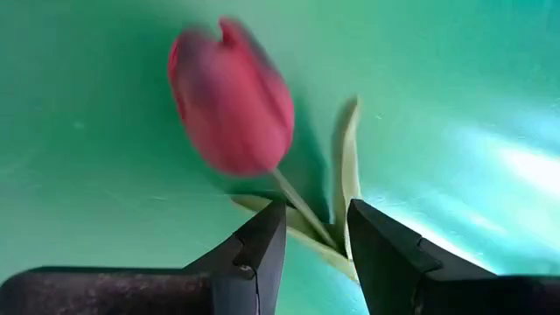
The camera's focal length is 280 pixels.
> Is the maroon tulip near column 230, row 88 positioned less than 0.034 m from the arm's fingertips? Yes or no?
no
